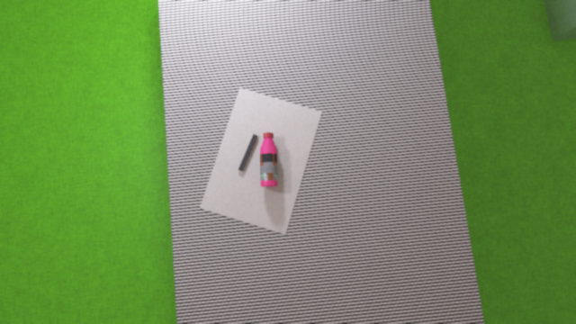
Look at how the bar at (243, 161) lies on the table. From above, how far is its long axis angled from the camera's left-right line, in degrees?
68°
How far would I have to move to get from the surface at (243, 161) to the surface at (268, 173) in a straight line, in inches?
4 in
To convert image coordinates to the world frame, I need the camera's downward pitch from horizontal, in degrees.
82°
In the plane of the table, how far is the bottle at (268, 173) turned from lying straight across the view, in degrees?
89°
